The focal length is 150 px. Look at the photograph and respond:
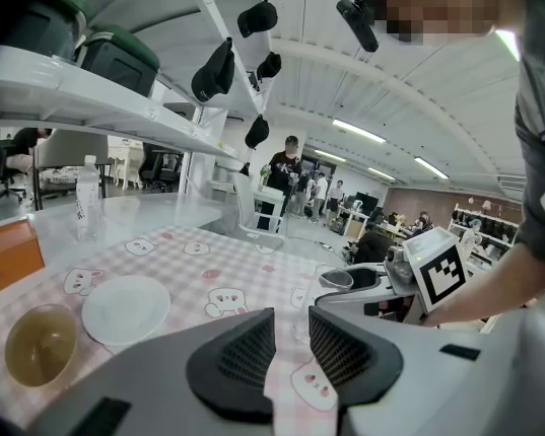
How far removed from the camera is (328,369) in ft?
0.205

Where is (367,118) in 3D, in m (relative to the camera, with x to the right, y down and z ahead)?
(1.989, -2.223, 2.647)

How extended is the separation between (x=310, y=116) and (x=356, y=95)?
1438 mm

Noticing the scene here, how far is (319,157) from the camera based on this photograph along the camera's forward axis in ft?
15.801

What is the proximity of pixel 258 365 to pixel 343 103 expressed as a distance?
375.3 centimetres

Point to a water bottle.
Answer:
(84, 202)

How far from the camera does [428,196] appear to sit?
3.493 m

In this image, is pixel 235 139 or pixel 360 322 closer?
pixel 360 322

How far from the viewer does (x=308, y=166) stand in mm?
4927

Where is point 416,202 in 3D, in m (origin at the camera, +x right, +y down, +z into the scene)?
(4.759, -0.633, 3.840)

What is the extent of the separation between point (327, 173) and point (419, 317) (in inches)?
207.86

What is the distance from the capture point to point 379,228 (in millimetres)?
2217

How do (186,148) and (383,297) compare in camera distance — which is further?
(186,148)

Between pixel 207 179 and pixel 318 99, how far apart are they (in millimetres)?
2913

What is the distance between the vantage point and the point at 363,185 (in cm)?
470.4

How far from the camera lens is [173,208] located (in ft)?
2.712

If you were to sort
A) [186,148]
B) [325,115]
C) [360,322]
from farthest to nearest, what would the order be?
1. [325,115]
2. [186,148]
3. [360,322]

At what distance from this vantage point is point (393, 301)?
5.10 inches
